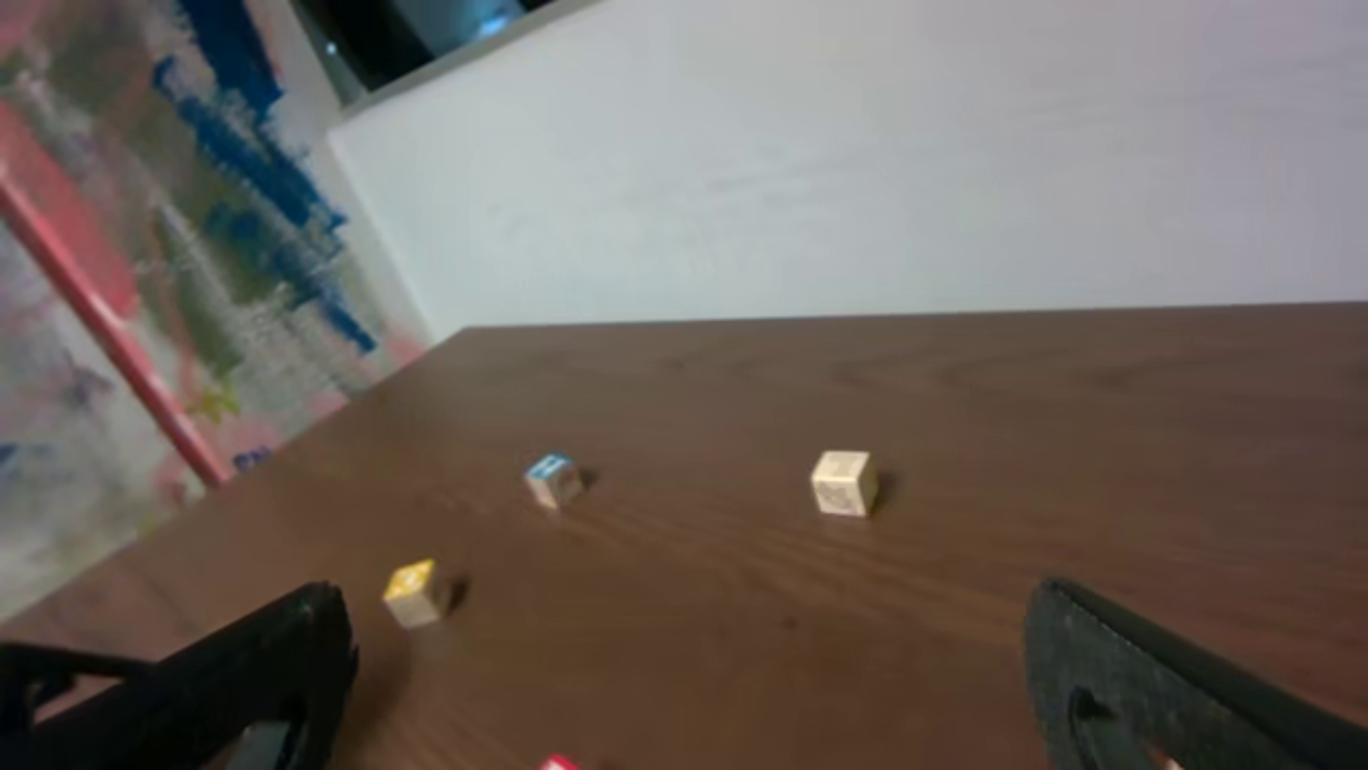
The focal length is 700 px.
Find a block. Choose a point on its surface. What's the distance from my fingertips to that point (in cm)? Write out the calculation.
Where the fingertips would meet: pixel (676, 637), depth ≈ 9.5 cm
Block: pixel (843, 473), depth ≈ 42.6 cm
Ahead = object depth − fingertip depth = 42.6 − 9.5 = 33.1 cm
Right of the fingertips ≈ 10.2 cm
Down from the fingertips ≈ 2.2 cm
Distance = √(ahead² + right² + down²) = √(33.1² + 10.2² + 2.2²) = 34.7 cm
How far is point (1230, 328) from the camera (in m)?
0.473
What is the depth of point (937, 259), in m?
0.625
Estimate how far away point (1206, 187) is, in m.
0.484
